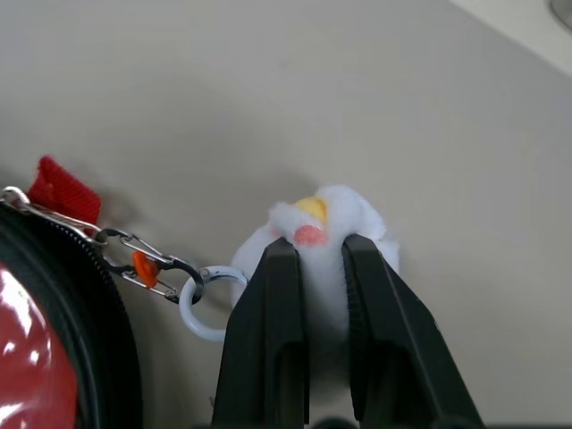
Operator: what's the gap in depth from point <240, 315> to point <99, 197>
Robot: 5.6 centimetres
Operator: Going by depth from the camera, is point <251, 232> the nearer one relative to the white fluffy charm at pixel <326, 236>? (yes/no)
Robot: No
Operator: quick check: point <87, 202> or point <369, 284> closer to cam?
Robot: Point <369, 284>
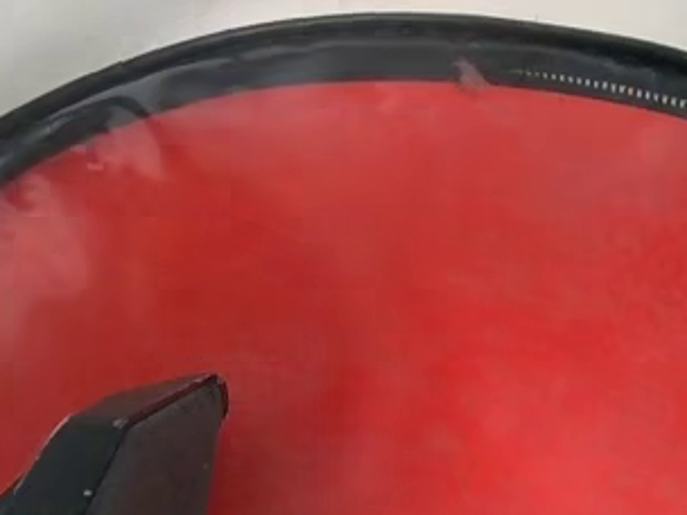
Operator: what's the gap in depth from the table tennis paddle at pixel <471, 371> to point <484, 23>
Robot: 3.6 centimetres
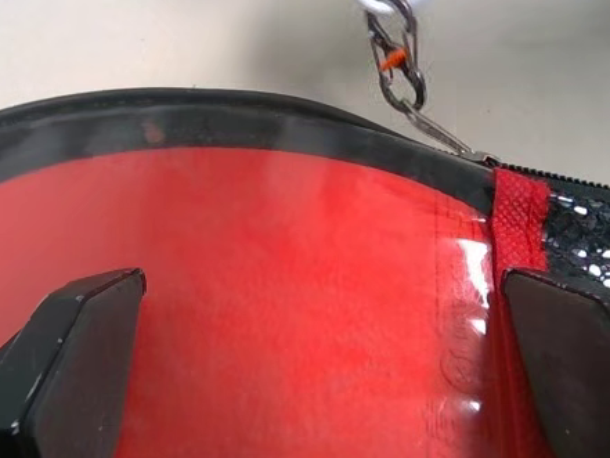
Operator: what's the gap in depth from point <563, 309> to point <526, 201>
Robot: 2.2 centimetres
